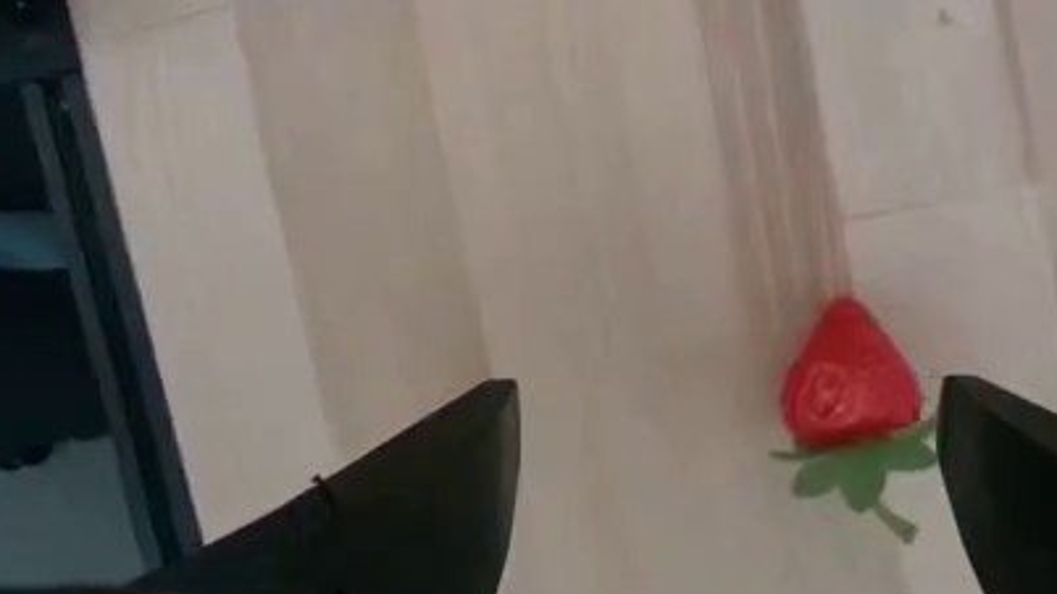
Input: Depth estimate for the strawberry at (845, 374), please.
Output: About 0.185 m.
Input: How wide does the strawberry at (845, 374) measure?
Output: About 0.029 m.
